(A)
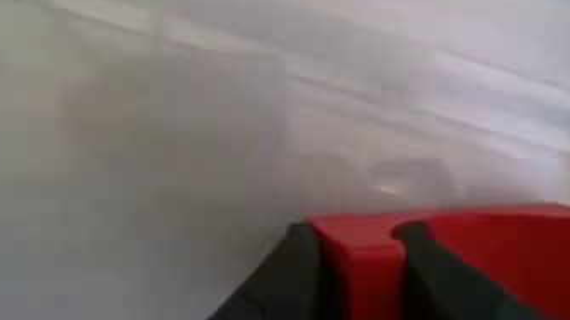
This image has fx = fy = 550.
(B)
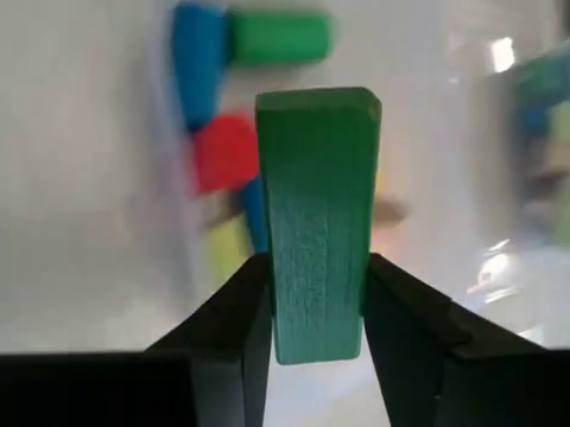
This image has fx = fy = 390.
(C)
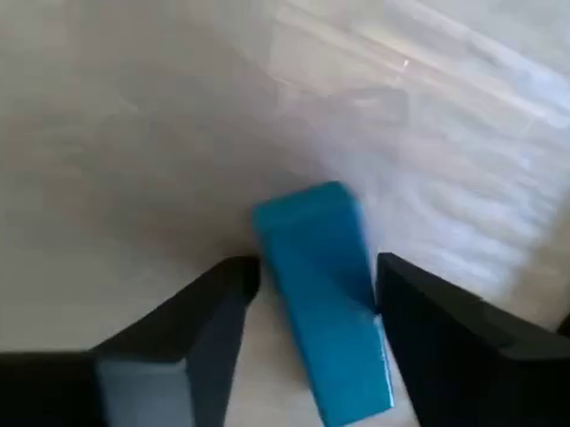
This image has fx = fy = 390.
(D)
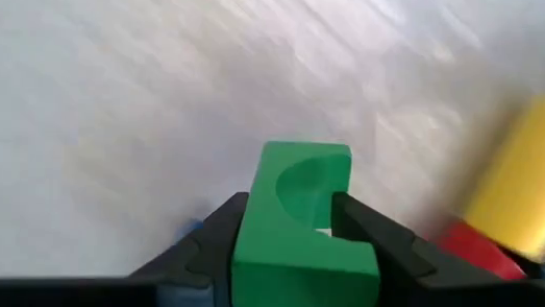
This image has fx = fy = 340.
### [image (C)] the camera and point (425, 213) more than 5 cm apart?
yes

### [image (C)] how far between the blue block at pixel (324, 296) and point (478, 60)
Roughly 6.8 cm in a straight line.

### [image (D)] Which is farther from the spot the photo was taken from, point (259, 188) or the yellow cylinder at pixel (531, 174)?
The yellow cylinder at pixel (531, 174), I'd say.

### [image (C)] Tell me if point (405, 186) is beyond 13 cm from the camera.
no

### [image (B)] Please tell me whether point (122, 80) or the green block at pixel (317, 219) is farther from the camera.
Point (122, 80) is farther.

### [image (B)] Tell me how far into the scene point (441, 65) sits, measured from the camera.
Close to 31.7 cm.

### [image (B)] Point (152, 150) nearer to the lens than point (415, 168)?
yes

